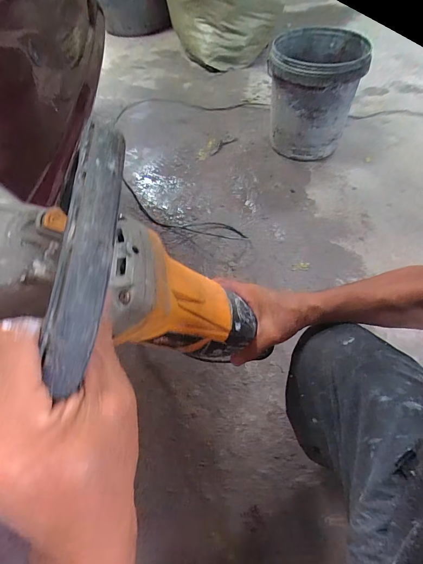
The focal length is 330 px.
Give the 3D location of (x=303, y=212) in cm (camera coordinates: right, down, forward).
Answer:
(28.7, -21.4, 101.7)

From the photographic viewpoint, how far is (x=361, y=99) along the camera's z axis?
1.361 metres

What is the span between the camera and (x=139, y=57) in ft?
5.290

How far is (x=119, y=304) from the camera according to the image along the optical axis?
0.219 meters

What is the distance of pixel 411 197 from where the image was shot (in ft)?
3.386

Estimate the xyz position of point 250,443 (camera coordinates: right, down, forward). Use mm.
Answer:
(80, 333, 678)

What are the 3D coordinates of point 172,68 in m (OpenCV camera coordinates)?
(-0.180, -0.989, 1.521)

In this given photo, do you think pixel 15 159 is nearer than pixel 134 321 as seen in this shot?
No

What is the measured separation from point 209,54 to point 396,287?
1525 mm

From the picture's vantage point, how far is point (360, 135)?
1.272m

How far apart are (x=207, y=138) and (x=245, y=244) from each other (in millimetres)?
565

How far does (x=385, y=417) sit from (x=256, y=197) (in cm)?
81.7

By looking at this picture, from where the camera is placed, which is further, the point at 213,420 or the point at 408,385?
the point at 213,420

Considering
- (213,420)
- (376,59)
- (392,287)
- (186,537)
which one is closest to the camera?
(392,287)

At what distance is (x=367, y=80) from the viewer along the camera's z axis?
1.363 metres

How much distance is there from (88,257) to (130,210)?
937 millimetres

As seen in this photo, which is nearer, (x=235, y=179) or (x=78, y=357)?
(x=78, y=357)

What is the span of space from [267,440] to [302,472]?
8.5 cm

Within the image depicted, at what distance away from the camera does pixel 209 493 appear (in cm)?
63.1

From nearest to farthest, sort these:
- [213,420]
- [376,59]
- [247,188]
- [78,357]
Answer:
[78,357] < [213,420] < [247,188] < [376,59]

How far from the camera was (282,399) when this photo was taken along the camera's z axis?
71.8 centimetres

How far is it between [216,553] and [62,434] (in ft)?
2.007

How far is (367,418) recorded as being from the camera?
377mm
